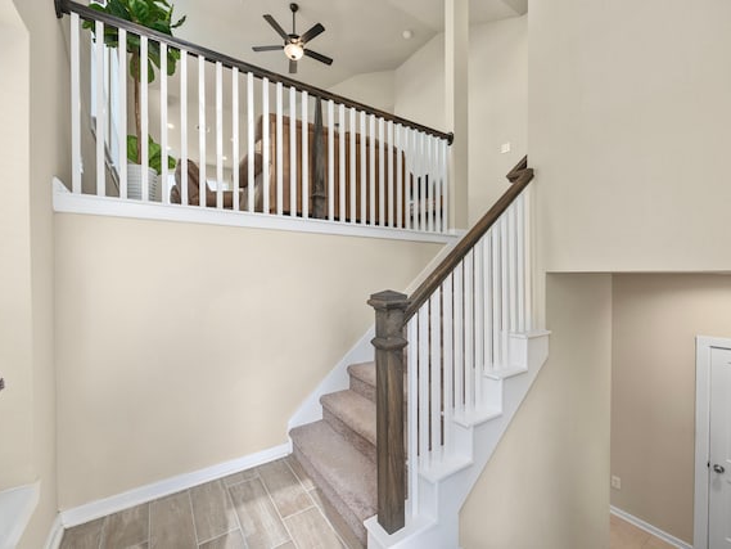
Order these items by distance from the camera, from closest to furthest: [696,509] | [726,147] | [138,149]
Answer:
[726,147], [138,149], [696,509]

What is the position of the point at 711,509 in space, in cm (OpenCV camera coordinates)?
(304, 206, 299)

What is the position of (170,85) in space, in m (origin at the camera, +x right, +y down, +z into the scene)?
(-3.29, -3.19, 5.69)

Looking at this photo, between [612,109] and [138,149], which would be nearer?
[612,109]

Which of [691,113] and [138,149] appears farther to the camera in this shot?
[138,149]

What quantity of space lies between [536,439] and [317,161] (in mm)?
2306

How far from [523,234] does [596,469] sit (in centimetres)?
184

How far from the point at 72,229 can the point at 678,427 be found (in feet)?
16.1

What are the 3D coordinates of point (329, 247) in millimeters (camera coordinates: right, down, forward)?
(-262, -198, 2471)

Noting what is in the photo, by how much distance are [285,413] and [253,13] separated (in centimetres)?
468

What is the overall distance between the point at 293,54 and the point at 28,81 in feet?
10.9

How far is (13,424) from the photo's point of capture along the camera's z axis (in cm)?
116

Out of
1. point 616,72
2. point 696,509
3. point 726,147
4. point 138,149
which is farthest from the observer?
point 696,509

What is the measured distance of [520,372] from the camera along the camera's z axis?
1.83m

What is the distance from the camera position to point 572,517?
2.26 m

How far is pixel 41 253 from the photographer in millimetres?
1370

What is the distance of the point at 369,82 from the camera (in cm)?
570

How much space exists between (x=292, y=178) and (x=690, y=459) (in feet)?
14.0

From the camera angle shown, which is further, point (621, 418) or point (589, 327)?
point (621, 418)

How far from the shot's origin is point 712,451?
9.79 feet

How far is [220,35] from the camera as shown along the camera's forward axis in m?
4.64

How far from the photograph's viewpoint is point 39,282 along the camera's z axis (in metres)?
1.33

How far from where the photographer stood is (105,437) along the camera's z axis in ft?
5.57
